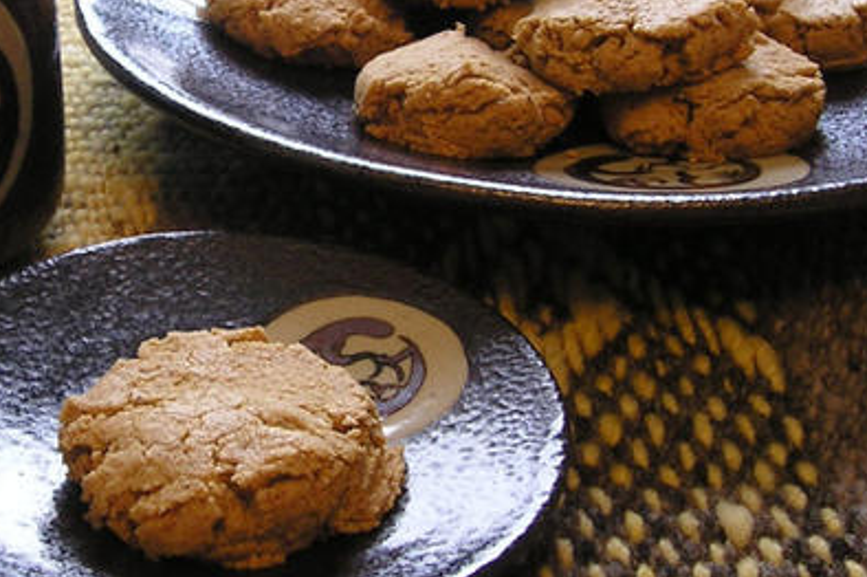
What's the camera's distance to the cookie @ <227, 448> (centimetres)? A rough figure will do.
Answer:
~44 cm
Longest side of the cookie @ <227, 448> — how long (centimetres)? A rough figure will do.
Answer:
~7 cm
